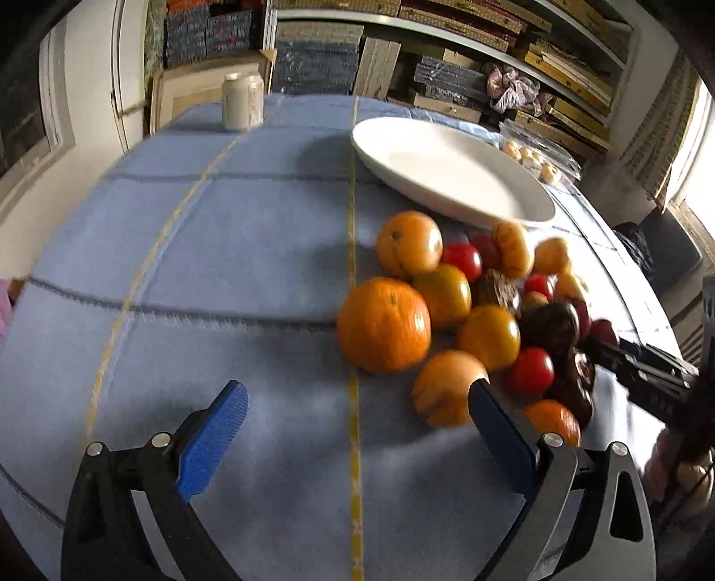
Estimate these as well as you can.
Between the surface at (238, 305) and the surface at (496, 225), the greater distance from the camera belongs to the surface at (496, 225).
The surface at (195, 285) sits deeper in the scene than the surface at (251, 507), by 7 cm.
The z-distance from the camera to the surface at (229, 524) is 9 cm.
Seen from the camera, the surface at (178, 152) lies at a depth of 26 cm.
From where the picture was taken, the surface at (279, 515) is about 10 cm away.
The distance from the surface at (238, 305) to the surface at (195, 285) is 4 cm.
